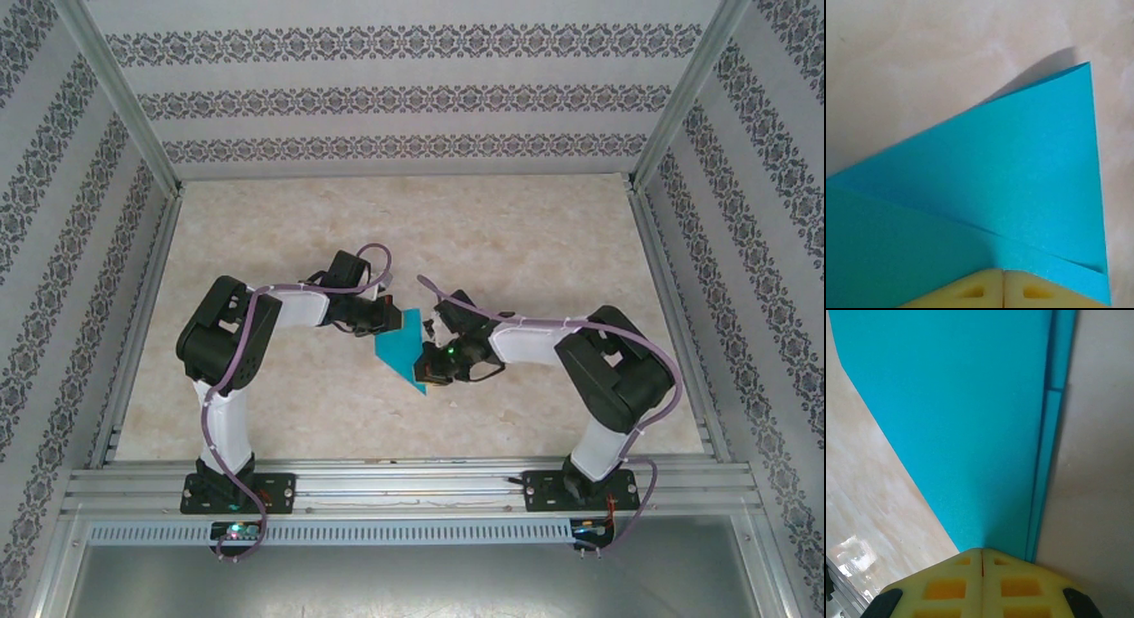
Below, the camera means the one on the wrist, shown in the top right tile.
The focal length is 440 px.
Prompt: Estimate the extra distance from the camera to the spot at pixel (1068, 260) compared with the spot at pixel (830, 85). Answer in centimeters.
Response: The spot at pixel (1068, 260) is farther by 4.2 cm.

Prompt: Estimate the extra distance from the camera to the spot at pixel (1125, 164) compared with the spot at pixel (950, 305). Answer in centimeters.
Response: The spot at pixel (1125, 164) is farther by 4.9 cm.

Prompt: Estimate the extra distance from the camera to the spot at pixel (1132, 21) compared with the paper @ (1007, 163). Answer in centimeters.
Response: The spot at pixel (1132, 21) is farther by 2.6 cm.

Prompt: Estimate how far the spot at pixel (971, 152) lies from the paper @ (1007, 163) in the physical scene. Answer in centimeters.
Response: That's roughly 1.0 cm.

